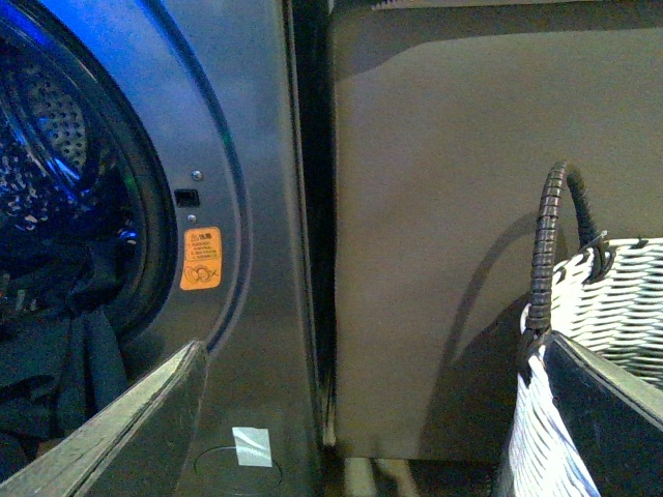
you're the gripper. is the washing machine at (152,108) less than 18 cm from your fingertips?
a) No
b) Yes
a
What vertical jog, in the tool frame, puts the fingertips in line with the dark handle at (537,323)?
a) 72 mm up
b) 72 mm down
b
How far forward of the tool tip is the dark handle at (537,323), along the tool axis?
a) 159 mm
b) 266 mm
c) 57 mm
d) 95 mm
d
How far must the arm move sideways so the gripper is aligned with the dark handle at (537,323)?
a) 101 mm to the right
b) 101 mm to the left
a
